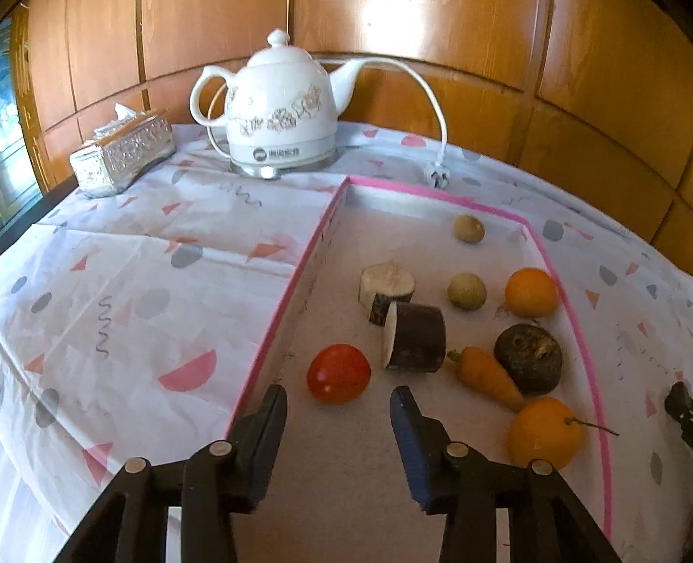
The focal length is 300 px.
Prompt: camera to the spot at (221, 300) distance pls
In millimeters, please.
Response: 189mm.

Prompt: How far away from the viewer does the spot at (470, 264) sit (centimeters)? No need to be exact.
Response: 23cm.

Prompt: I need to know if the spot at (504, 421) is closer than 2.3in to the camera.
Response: No.

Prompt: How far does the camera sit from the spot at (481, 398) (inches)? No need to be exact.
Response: 6in.

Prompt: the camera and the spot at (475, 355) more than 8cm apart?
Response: Yes.

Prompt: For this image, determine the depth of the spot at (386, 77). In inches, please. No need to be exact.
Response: 15in.

